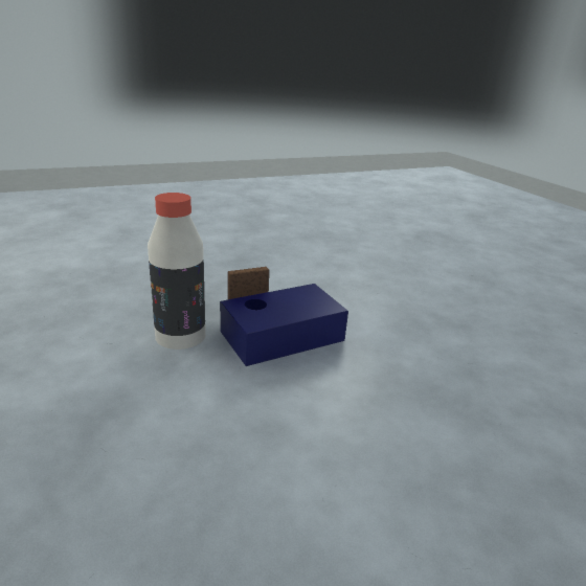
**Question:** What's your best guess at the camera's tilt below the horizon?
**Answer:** 27 degrees

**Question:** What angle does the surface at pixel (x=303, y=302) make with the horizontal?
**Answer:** 0 degrees

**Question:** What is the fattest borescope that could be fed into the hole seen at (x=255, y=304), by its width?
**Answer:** 0.022 meters

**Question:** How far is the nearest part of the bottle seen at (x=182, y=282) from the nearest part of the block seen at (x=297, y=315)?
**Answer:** 0.015 meters

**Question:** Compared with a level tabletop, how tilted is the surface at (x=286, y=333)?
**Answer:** 90 degrees

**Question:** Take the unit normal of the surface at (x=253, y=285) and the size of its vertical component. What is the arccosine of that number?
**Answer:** 90 degrees

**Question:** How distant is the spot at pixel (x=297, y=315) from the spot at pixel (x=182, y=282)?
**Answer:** 0.111 meters

